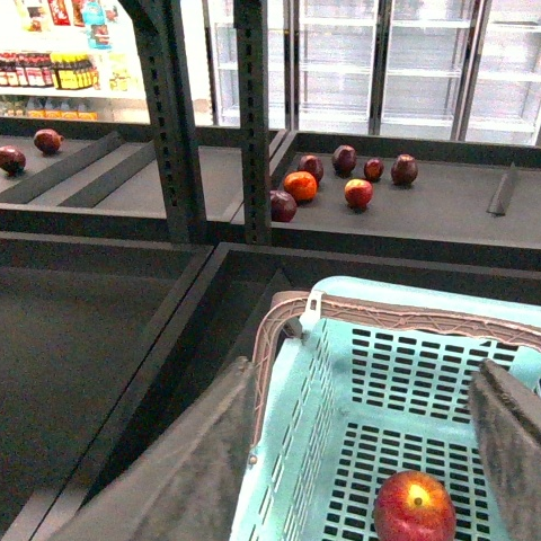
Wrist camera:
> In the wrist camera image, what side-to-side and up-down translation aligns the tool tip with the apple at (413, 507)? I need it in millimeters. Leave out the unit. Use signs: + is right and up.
(78, -328)
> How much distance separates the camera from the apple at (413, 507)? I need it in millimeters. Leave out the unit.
419
